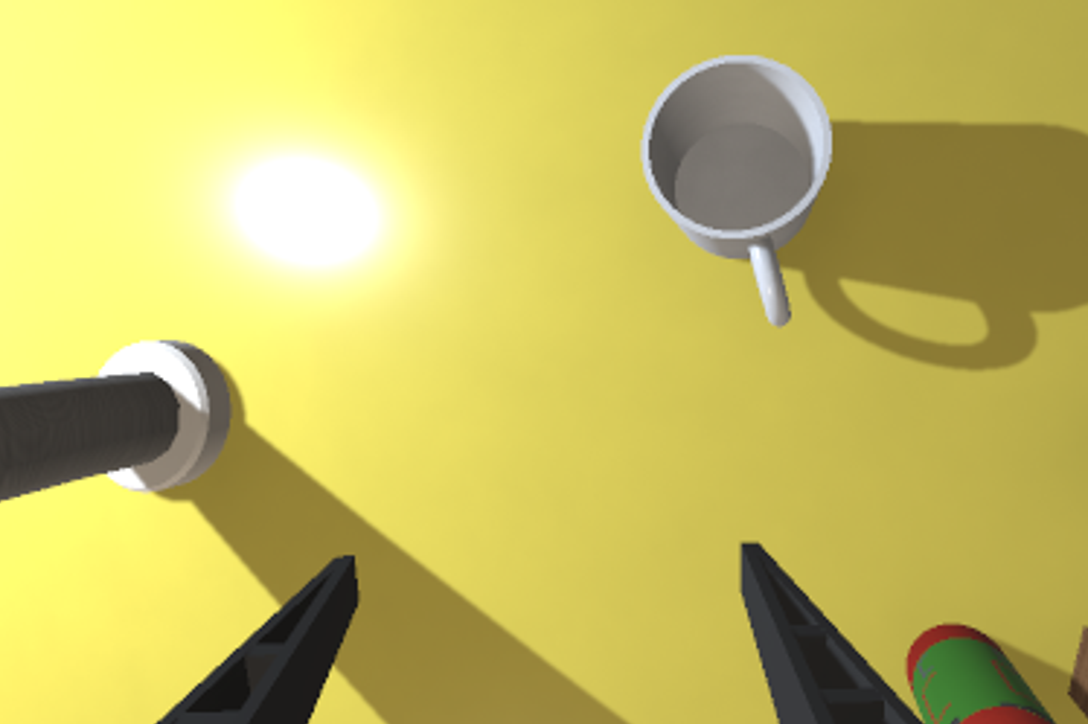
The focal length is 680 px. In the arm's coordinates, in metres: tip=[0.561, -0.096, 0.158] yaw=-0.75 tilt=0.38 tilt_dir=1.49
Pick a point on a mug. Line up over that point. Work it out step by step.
Mug: at (740, 161)
Spot straight below the gripper: (681, 417)
Error right in the image ~ 0.036 m
Error up in the image ~ 0.132 m
Image right, in the arm's axes = (cos(yaw), sin(yaw)) = (cos(-0.75), sin(-0.75)) = (0.732, -0.682)
Image up, in the arm's axes = (-sin(yaw), cos(yaw)) = (0.682, 0.732)
Move = error right * image right + error up * image up = 0.036 * (0.732, -0.682) + 0.132 * (0.682, 0.732) = (0.116, 0.072) m
Target = tip + move = (0.561, -0.096) + (0.116, 0.072) = (0.677, -0.024) m
Distance to move = sqrt(0.116**2 + 0.072**2) = 0.137 m
Lined up already (within 0.02 m)? 0.137 >= 0.02, so no
